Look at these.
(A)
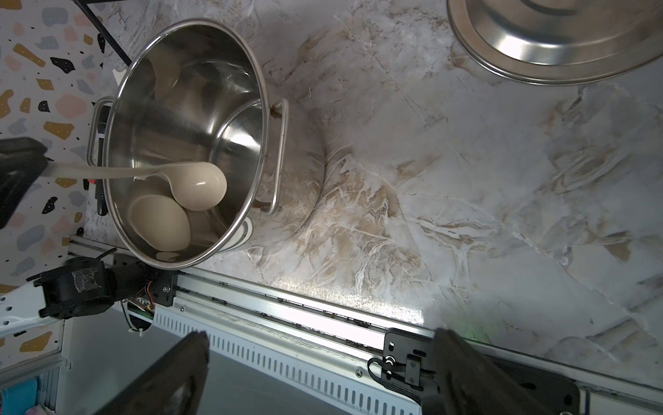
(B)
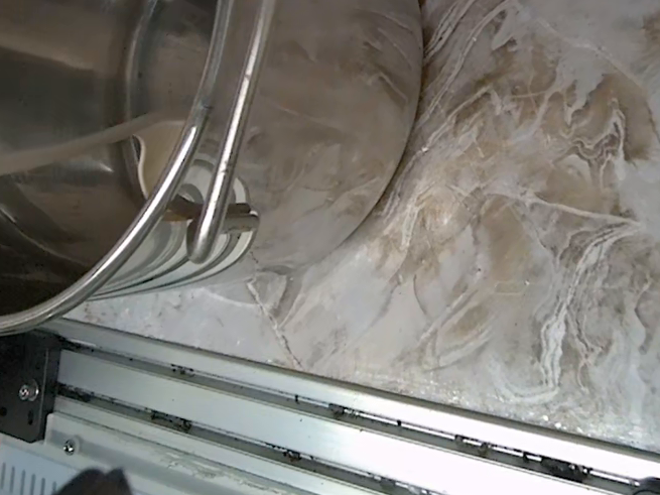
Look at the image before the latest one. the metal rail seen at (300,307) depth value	15.4 in
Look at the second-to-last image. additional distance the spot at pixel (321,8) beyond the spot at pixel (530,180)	4.1 in
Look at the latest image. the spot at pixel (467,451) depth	14.9 in
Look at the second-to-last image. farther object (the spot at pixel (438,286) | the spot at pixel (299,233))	the spot at pixel (299,233)
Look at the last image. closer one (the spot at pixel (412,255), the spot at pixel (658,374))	the spot at pixel (658,374)
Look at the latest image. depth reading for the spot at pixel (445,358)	15.0 in
